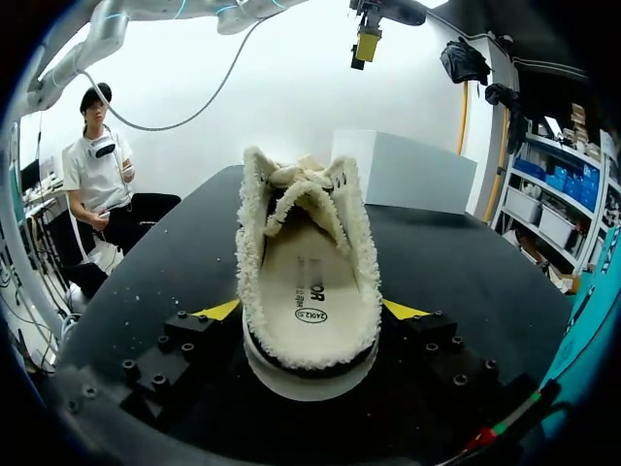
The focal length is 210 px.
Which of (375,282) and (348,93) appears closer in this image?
(375,282)

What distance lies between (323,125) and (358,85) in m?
0.422

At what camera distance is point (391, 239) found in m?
0.261

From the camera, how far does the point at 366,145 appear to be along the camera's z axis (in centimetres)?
36.4

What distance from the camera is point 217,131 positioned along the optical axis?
1232 millimetres

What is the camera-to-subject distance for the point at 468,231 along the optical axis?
320 millimetres

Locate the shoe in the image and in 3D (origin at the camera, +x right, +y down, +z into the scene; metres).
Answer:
(310, 290), at (-0.001, 0.036, 0.122)

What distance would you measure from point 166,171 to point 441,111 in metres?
2.338

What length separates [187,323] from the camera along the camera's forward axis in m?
0.067

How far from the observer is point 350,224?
0.121 metres

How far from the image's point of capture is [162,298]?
127 mm

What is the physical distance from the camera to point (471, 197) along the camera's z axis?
1627 mm

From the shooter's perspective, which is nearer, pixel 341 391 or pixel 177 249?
pixel 341 391

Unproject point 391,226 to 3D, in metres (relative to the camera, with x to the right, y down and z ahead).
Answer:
(0.122, -0.007, 0.298)

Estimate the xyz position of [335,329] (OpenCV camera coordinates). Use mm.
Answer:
(11, 48, 91)

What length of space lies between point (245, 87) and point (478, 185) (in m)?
2.256

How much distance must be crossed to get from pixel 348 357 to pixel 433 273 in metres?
0.173

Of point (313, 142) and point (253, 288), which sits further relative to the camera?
point (313, 142)
